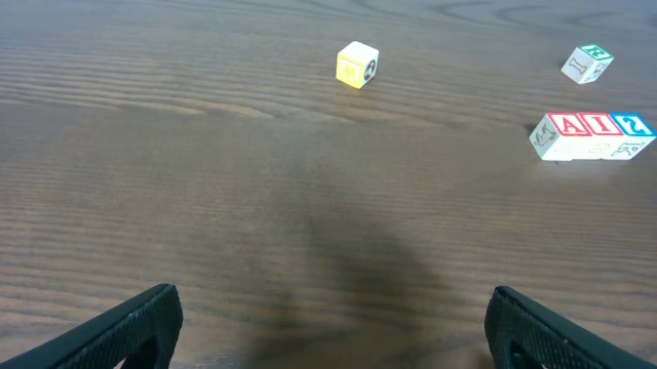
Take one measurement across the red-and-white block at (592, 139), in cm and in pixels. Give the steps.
Real span ≈ 4.2 cm
Edge pixels: (592, 112), (593, 159)
Span in pixels = √((593 − 592)² + (159 − 112)²) = 47 px
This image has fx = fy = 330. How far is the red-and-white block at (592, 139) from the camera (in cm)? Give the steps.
Depth = focal length × real span ÷ span in pixels = 330 × 4.2 ÷ 47 = 29.5 cm
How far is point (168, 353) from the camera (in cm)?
9.0
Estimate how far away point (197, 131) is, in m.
0.285
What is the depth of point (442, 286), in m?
0.218
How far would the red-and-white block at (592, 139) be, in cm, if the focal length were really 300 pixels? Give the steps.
Depth = focal length × real span ÷ span in pixels = 300 × 4.2 ÷ 47 = 26.8 cm
